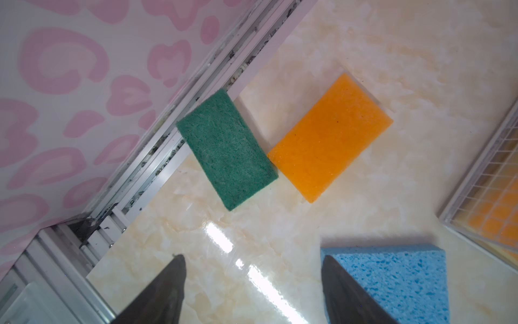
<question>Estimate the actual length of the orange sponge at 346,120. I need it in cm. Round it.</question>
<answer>roughly 12 cm</answer>
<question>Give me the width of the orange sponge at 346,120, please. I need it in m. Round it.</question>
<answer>roughly 0.07 m</answer>
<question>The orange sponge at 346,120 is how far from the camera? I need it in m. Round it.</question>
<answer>roughly 0.19 m</answer>
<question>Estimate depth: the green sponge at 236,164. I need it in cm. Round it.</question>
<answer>roughly 21 cm</answer>
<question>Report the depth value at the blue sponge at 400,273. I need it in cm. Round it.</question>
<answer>roughly 19 cm</answer>
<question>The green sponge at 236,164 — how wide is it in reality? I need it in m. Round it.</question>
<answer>roughly 0.07 m</answer>
